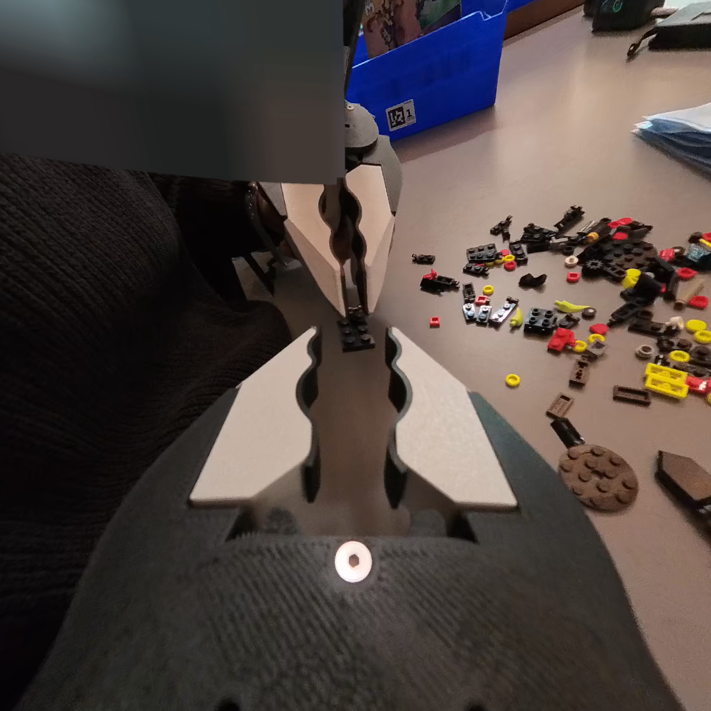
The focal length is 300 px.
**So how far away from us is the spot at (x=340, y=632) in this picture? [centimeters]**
Close to 4.2 centimeters.

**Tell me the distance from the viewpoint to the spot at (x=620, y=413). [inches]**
About 6.6 inches.

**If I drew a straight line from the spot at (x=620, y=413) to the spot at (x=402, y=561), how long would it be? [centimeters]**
roughly 18.3 centimeters

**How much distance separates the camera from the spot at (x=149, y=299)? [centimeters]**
Roughly 19.7 centimeters from the viewpoint.

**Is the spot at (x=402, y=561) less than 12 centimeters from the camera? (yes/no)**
yes

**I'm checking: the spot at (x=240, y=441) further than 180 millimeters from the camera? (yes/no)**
no

